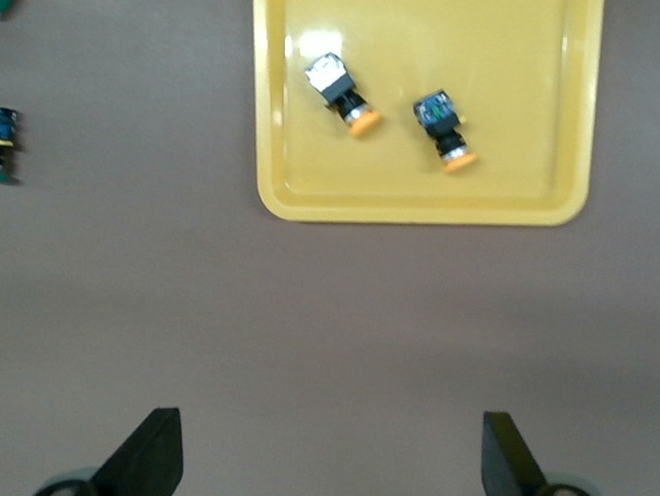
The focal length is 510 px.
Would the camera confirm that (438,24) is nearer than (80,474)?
Yes

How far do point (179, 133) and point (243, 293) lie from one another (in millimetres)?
185

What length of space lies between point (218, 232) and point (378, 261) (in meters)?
0.178

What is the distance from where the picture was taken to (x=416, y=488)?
603 millimetres

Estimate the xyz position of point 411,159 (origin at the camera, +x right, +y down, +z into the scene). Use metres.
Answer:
(0.086, -0.093, 0.536)

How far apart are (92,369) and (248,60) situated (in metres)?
0.394

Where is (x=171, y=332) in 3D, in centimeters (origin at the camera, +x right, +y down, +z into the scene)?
(-17.8, 9.5, 59.7)

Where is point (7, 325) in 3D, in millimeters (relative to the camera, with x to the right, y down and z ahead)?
(-369, 89, 617)

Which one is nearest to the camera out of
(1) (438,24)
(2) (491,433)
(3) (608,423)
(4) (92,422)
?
(2) (491,433)

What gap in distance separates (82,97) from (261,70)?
200 mm

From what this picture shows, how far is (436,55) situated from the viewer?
1.681 feet

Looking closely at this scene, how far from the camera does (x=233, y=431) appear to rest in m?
0.613

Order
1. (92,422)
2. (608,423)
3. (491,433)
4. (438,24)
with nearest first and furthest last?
(491,433) < (438,24) < (608,423) < (92,422)

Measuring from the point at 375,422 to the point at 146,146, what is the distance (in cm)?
39.8

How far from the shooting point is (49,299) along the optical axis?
60.5cm

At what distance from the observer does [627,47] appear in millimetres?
488

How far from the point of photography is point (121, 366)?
2.008 feet

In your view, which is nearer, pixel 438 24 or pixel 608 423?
pixel 438 24

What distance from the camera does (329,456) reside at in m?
0.606

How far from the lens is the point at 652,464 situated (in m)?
0.567

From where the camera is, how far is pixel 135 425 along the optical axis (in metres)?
0.625

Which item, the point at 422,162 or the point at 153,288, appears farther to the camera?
the point at 153,288

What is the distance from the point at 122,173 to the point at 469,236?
1.248 ft
